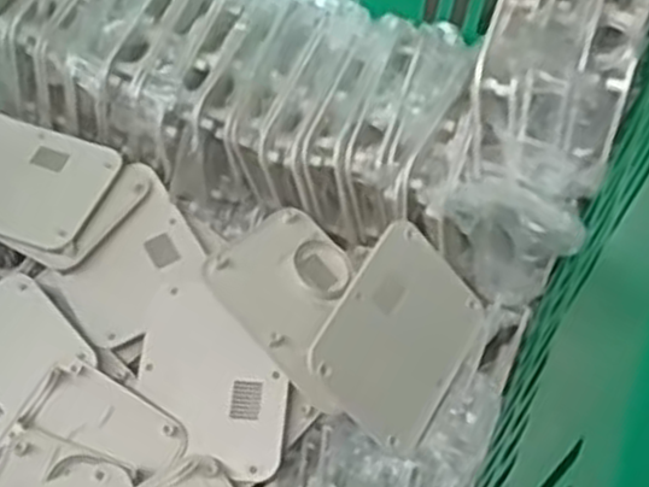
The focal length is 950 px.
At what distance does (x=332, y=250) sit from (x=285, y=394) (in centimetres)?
10.5

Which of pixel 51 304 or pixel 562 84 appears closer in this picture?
pixel 562 84

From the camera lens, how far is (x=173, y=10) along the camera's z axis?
66.7cm

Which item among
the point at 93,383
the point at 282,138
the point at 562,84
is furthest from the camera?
the point at 282,138

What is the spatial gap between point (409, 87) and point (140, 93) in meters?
0.178

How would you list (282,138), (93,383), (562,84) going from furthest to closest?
(282,138)
(93,383)
(562,84)

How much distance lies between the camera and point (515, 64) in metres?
0.510

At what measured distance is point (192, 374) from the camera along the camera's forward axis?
592 mm

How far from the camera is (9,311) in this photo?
595 millimetres

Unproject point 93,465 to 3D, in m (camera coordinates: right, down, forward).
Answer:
(-0.134, 0.129, 0.537)

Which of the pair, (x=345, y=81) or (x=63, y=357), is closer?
(x=63, y=357)

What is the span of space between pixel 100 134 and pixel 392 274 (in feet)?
0.791

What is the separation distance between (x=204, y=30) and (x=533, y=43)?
0.806 ft

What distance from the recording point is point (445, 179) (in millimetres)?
605

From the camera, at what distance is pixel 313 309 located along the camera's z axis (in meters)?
0.598

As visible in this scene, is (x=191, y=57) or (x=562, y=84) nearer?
(x=562, y=84)

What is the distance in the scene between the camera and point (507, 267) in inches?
24.59

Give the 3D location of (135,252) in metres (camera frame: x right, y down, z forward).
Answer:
(-0.128, 0.006, 0.640)

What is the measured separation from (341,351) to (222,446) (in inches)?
3.68

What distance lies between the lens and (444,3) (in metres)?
0.665

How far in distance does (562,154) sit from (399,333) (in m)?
0.145

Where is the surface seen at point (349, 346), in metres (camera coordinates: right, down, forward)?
(0.014, 0.062, 0.570)

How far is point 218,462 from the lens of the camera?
1.857 ft
